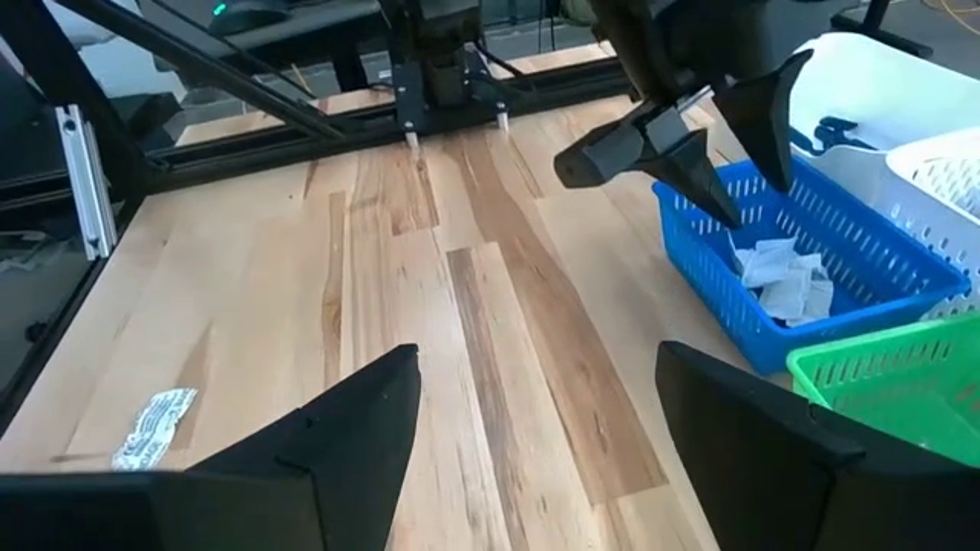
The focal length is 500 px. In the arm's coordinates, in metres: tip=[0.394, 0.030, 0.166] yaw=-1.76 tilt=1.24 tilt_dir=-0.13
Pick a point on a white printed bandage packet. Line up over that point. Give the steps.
White printed bandage packet: pixel (141, 452)
Spot straight below the gripper: below the image
Error right in the image ≈ -0.261 m
Error up in the image ≈ 0.092 m
Image right, in the arm's axes = (cos(yaw), sin(yaw)) = (cos(-1.76), sin(-1.76)) = (-0.188, -0.982)
Image up, in the arm's axes = (-sin(yaw), cos(yaw)) = (0.982, -0.188)
Move = error right × image right + error up × image up = -0.261 × (-0.188, -0.982) + 0.092 × (0.982, -0.188) = (0.139, 0.239) m
Target = tip + move = (0.394, 0.030) + (0.139, 0.239) = (0.533, 0.269) m
Length of the move = √(0.139² + 0.239²) = 0.276 m
Lined up already (within 0.02 m)? 0.276 ≥ 0.02, so no
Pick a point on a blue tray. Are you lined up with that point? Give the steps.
Blue tray: pixel (893, 277)
Spot straight below the gripper: below the image
Error right in the image ≈ 0.205 m
Error up in the image ≈ 0.156 m
Image right, in the arm's axes = (cos(yaw), sin(yaw)) = (cos(-1.76), sin(-1.76)) = (-0.188, -0.982)
Image up, in the arm's axes = (-sin(yaw), cos(yaw)) = (0.982, -0.188)
Move = error right × image right + error up × image up = 0.205 × (-0.188, -0.982) + 0.156 × (0.982, -0.188) = (0.115, -0.231) m
Target = tip + move = (0.394, 0.030) + (0.115, -0.231) = (0.509, -0.201) m
Length of the move = √(0.115² + (-0.231)²) = 0.258 m
Lined up (within 0.02 m)? 0.258 ≥ 0.02, so no
